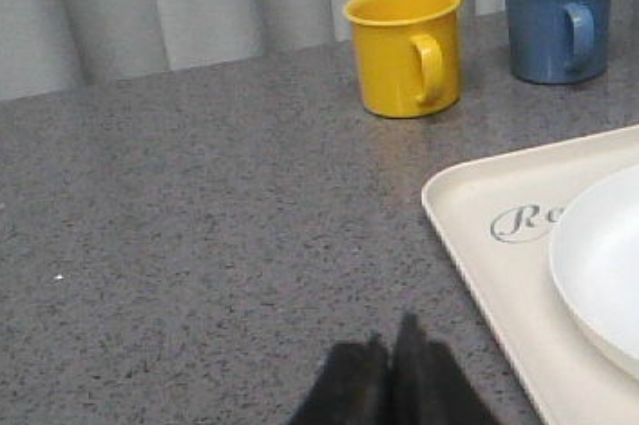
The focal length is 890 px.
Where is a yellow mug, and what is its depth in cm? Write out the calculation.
Location: (390, 26)
Endpoints: (355, 50), (458, 50)
Span in pixels = 458 - 355 = 103 px
Physical span ~ 6.8 cm
Depth = focal length * physical span / span in pixels = 890 * 6.8 / 103 = 58.8 cm
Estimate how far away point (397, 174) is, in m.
0.523
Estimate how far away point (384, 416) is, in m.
0.106
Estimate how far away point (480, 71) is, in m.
0.653
